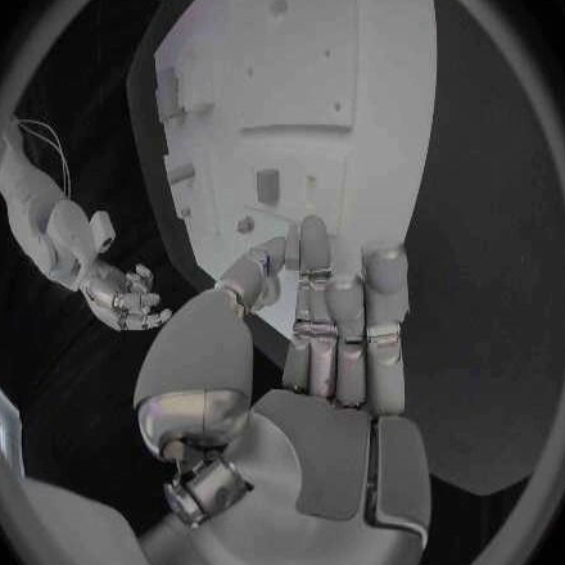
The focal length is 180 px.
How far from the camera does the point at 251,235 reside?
8.52 inches

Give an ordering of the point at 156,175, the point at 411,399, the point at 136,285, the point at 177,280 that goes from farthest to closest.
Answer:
the point at 177,280 → the point at 156,175 → the point at 136,285 → the point at 411,399

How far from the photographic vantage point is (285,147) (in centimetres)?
13.6

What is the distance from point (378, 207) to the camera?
117 mm

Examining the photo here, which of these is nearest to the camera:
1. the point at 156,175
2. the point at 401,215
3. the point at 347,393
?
the point at 347,393

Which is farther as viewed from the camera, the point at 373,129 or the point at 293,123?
the point at 293,123

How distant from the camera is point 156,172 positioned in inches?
12.43

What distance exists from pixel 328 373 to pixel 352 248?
9.0 centimetres

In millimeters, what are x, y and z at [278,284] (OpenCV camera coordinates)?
(-6, 3, 216)

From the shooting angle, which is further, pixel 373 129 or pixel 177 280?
pixel 177 280

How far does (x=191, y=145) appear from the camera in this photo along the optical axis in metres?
0.20

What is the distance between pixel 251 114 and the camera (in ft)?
0.43

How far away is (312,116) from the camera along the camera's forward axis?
10.6 centimetres

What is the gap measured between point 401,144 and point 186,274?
55.4 cm

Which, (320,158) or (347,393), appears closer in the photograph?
(347,393)

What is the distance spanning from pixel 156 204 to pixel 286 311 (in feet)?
1.43

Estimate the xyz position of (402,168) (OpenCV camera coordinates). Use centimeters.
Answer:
(8.3, -6.3, 9.5)

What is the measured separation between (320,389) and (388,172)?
123mm

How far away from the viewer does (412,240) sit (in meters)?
0.11

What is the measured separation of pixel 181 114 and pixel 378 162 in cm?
24.6

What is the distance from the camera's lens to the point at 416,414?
0.18 metres

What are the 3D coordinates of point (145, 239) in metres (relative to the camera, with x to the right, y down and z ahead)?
(-0.827, -0.219, 0.859)

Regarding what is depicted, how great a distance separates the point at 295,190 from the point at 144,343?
3.370 ft
